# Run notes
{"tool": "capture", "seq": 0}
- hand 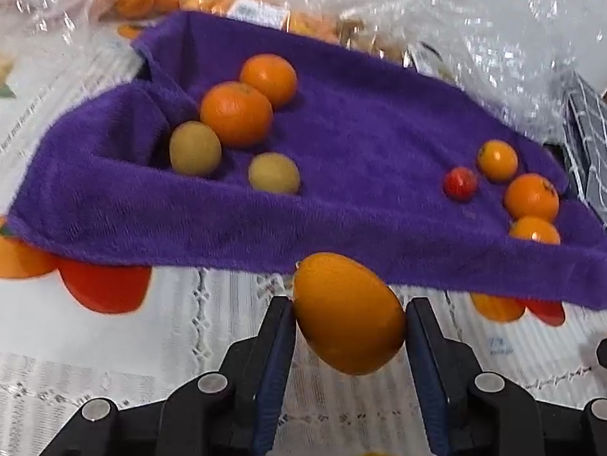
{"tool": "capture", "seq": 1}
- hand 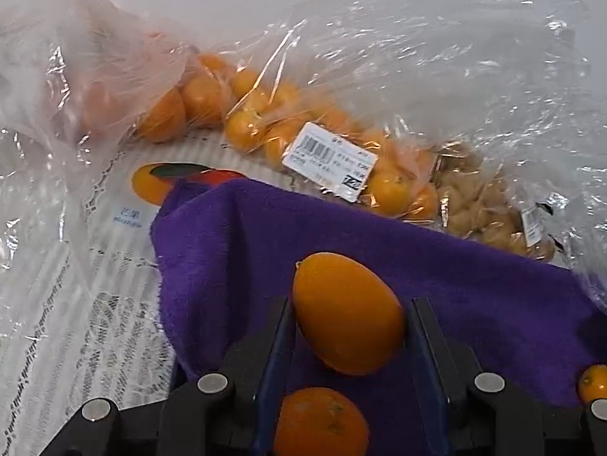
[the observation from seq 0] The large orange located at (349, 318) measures 4.1 cm across.
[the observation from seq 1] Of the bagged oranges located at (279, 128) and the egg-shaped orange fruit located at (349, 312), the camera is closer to the egg-shaped orange fruit.
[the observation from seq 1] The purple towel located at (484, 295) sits 25.6 cm from the camera.
